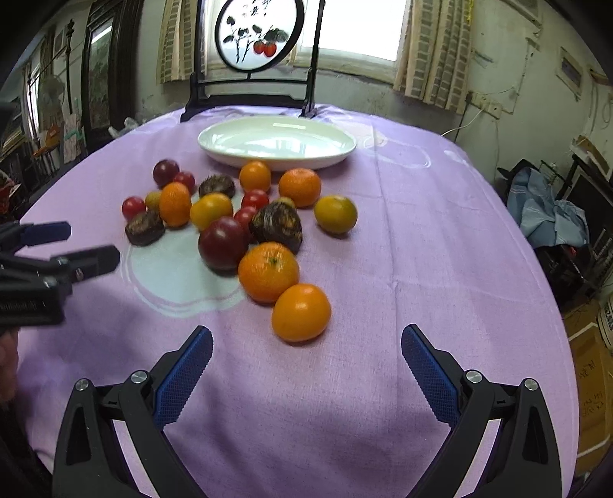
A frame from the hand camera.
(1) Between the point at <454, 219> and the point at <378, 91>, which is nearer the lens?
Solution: the point at <454, 219>
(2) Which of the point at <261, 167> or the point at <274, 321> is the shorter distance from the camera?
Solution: the point at <274, 321>
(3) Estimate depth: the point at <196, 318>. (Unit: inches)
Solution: 5.9 in
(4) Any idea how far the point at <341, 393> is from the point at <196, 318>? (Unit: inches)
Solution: 4.3 in
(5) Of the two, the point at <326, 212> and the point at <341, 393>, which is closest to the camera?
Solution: the point at <341, 393>
